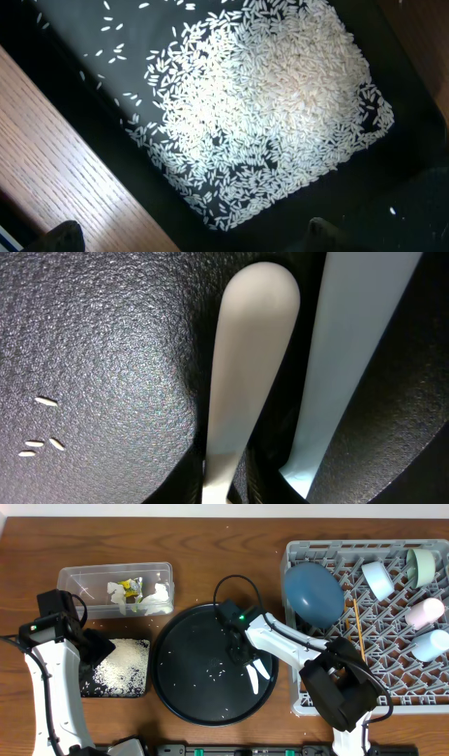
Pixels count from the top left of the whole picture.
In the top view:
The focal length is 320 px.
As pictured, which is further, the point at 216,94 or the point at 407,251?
the point at 407,251

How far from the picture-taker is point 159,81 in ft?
0.736

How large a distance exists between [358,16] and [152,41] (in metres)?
0.136

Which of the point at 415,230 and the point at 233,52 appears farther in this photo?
the point at 415,230

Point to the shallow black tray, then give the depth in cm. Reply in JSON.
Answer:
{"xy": [65, 86], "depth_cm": 21.0}

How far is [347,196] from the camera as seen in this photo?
23.7 centimetres

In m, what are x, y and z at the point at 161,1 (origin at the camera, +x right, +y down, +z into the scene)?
(-0.043, -0.085, 0.209)

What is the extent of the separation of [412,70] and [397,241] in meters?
0.146

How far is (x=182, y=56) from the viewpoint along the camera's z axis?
0.220 metres

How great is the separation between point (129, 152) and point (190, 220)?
75 millimetres

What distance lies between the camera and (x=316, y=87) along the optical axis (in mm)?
229

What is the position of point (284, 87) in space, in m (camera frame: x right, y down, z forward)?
(0.041, -0.027, 0.229)

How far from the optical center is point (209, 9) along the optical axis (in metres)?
0.212

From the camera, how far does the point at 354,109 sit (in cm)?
23.6

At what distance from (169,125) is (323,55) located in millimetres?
119

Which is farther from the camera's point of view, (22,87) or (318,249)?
(22,87)

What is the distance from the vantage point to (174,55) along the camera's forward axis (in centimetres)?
22.0

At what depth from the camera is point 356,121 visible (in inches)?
9.40
